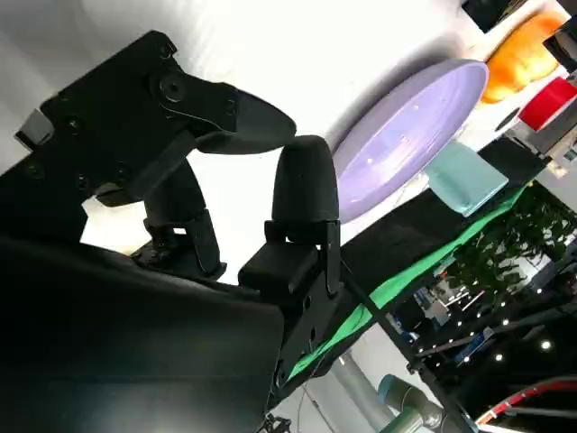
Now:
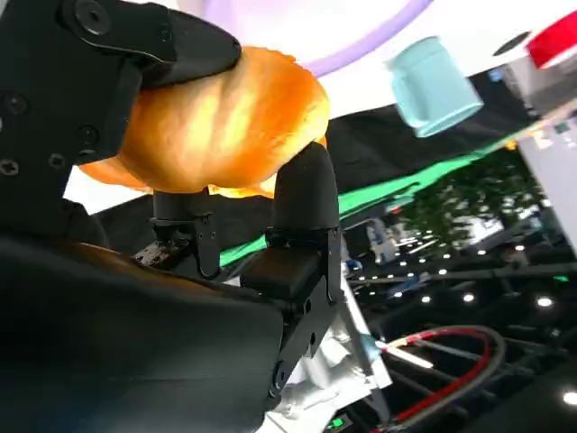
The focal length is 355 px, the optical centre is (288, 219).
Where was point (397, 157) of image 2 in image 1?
[435, 228]
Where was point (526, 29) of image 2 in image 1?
[516, 106]
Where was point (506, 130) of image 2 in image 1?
[525, 177]
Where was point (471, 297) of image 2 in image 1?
[549, 343]
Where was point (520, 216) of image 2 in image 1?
[565, 243]
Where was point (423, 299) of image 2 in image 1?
[496, 358]
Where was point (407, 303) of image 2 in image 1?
[480, 367]
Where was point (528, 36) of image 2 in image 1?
[519, 109]
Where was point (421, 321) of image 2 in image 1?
[503, 384]
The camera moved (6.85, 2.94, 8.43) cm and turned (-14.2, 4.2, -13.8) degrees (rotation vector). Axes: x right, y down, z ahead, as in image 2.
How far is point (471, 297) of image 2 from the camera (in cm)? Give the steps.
Same point in image 1: (549, 343)
Lens distortion: small
Without the rotation = (549, 343) rotated by (14.2, -4.2, 13.8) degrees = (473, 296)
Parallax in x = 473 - 471 = 2 px, too small to triangulate
Estimated depth ≈ 506.8 cm
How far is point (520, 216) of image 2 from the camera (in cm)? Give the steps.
Same point in image 1: (565, 243)
Lens distortion: small
Without the rotation = (565, 243) rotated by (14.2, -4.2, 13.8) degrees = (521, 215)
Parallax in x = 521 - 520 = 1 px, too small to triangulate
Estimated depth ≈ 409.0 cm
